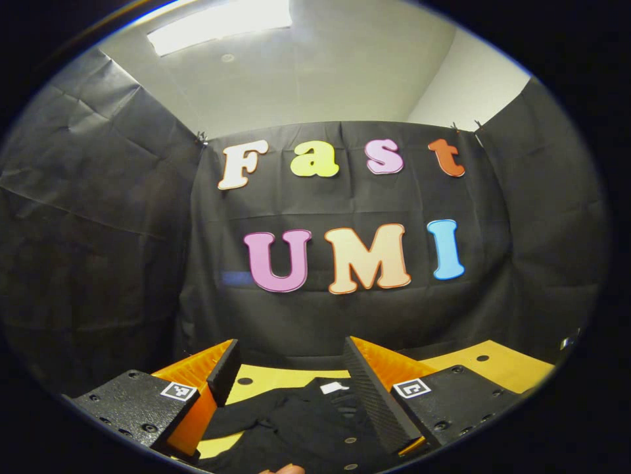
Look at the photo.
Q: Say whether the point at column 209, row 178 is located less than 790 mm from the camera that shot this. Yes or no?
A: no
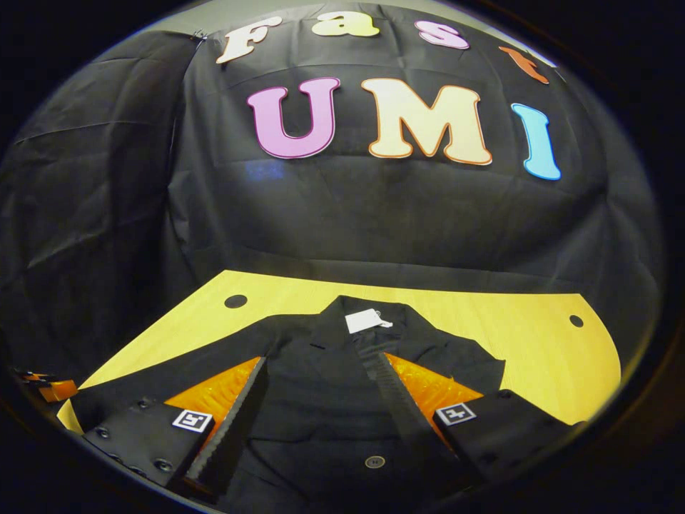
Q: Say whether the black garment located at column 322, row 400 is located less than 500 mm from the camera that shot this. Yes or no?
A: yes
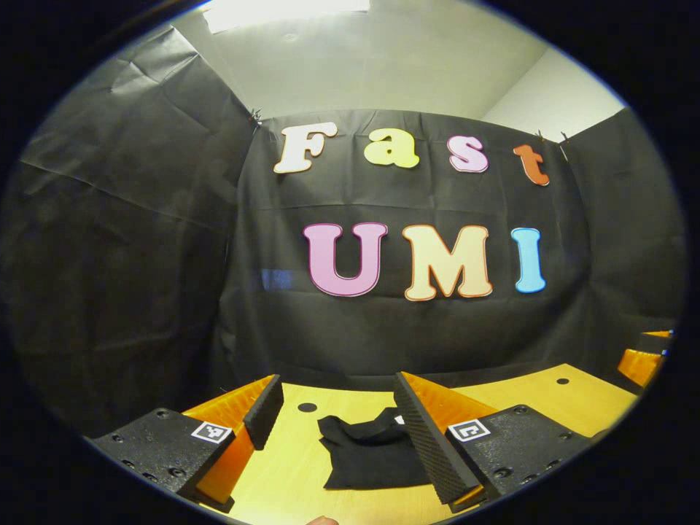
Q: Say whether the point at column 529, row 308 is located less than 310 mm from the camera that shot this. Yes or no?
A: no
